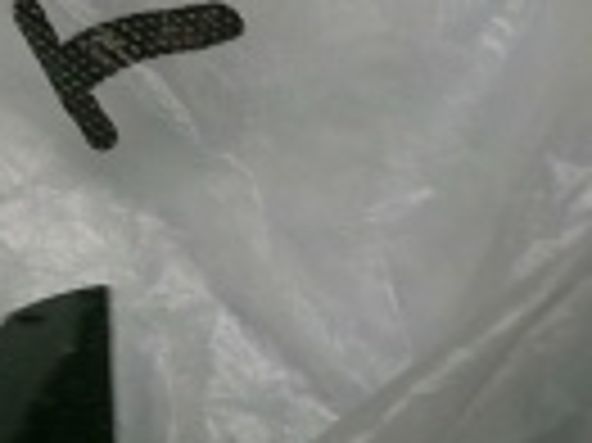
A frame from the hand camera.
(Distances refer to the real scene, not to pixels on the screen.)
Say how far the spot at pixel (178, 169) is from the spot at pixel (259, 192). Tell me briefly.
Best guess: 1.4 cm.
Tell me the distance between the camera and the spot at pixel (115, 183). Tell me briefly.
About 16.4 cm.
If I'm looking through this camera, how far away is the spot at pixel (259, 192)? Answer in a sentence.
The spot at pixel (259, 192) sits about 16.6 cm away.
